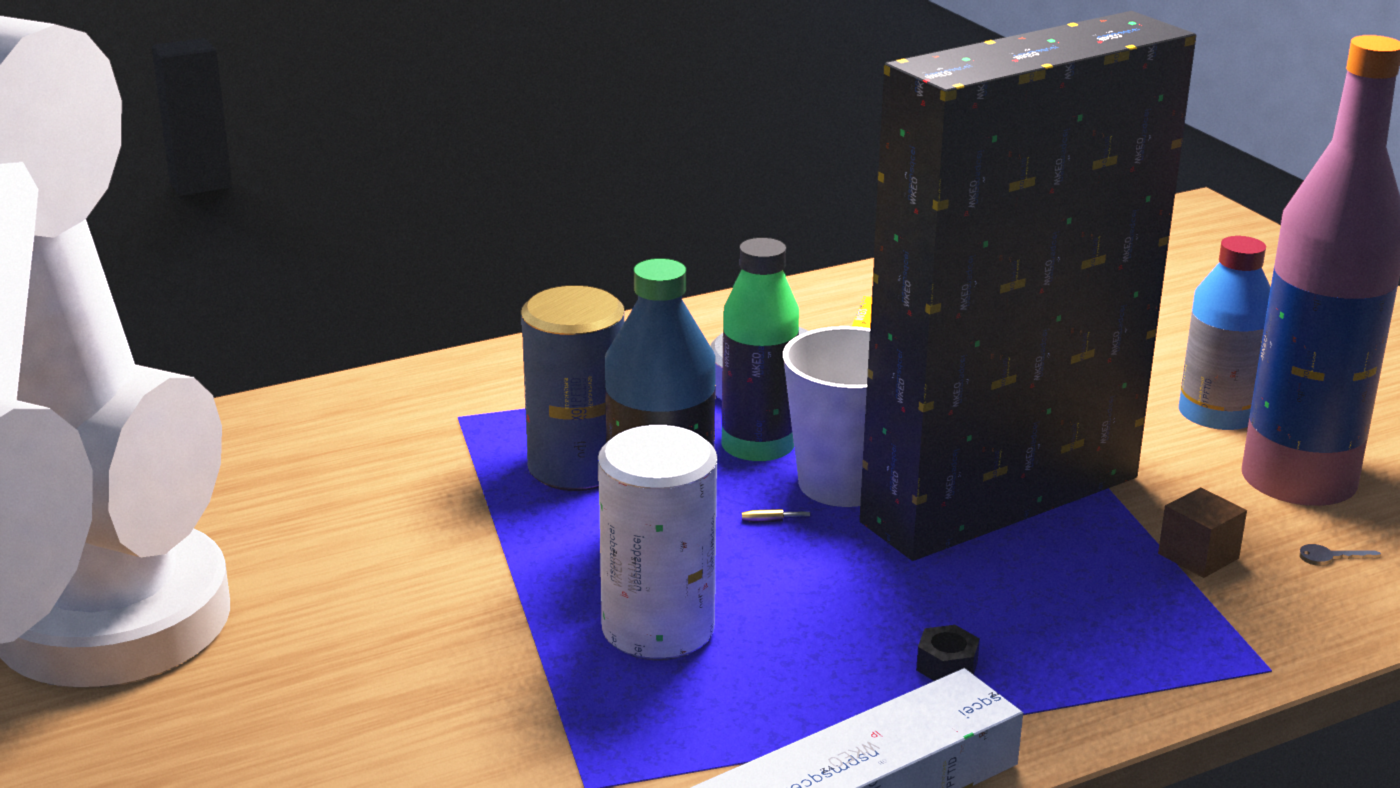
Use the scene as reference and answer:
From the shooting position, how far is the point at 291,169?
4153 mm

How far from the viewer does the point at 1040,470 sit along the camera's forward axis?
1225mm

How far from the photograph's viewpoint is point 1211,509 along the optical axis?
3.882 feet

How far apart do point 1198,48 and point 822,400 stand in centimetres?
340.8

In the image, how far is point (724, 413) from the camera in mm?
1303

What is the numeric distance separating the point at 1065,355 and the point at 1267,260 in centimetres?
48.6

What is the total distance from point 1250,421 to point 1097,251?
0.633 feet

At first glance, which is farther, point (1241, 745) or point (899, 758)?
point (1241, 745)

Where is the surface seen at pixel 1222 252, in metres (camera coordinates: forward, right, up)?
(1.309, 0.356, 0.096)

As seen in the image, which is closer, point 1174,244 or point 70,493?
point 70,493

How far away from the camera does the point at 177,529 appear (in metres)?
1.077

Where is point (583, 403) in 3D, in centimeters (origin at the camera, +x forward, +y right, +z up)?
(123.1, -7.5, -0.6)

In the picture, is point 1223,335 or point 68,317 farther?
point 1223,335

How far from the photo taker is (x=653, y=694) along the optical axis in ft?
3.521

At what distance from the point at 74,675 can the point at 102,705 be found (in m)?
0.024

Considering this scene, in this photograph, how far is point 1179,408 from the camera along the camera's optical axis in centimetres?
137.1

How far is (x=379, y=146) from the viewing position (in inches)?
168.41
